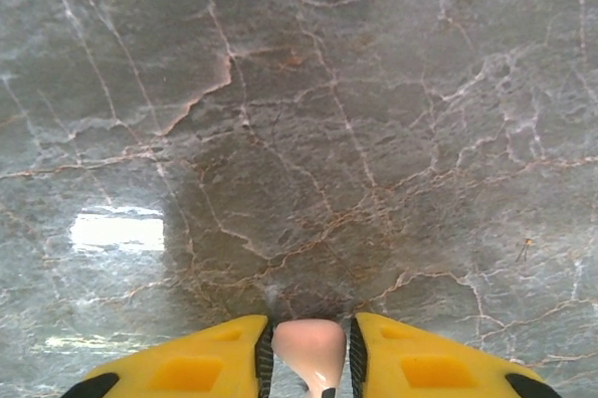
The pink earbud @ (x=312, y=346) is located 0.5 centimeters from the end effector's fingertips.
